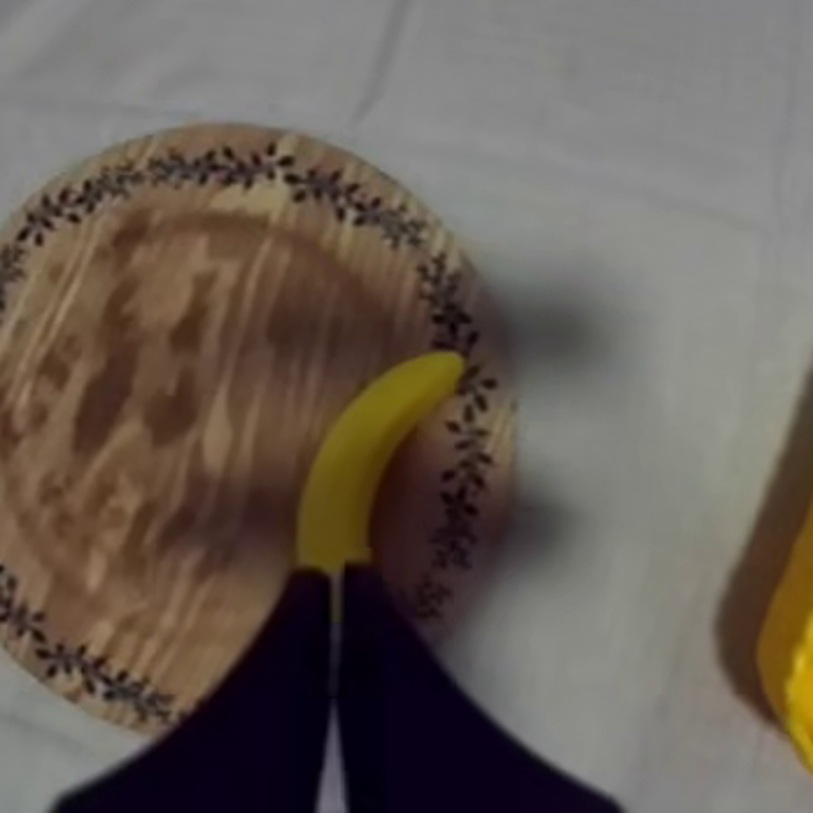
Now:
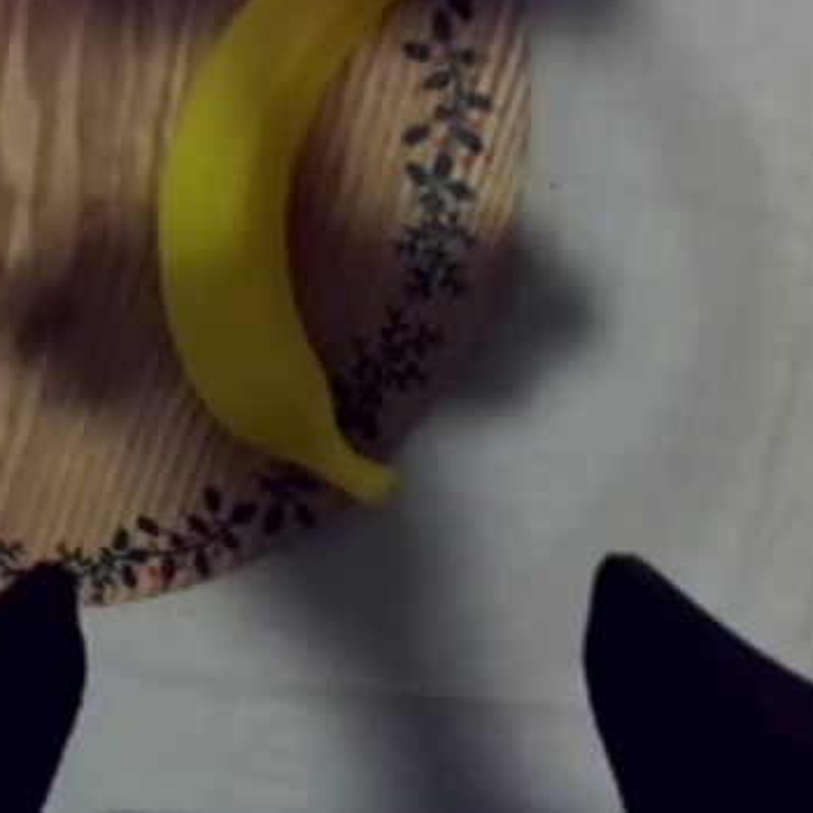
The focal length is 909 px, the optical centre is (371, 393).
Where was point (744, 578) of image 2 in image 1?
[646, 774]
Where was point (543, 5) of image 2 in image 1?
[531, 404]
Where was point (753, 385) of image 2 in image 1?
[651, 641]
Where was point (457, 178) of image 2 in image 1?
[470, 502]
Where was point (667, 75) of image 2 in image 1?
[602, 447]
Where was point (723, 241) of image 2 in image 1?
[632, 549]
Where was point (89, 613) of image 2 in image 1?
hidden
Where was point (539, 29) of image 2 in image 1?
[527, 418]
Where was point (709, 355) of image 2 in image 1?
[621, 620]
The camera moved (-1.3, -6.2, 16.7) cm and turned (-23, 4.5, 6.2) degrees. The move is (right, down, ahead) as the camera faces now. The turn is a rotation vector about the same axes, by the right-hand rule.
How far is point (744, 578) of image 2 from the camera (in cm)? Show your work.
Same point in image 1: (646, 774)
Lens distortion: too large to triangulate
Depth by eye: about 28.0 cm
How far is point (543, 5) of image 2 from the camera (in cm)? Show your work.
Same point in image 1: (531, 404)
Lens distortion: too large to triangulate
Depth by eye: about 23.1 cm
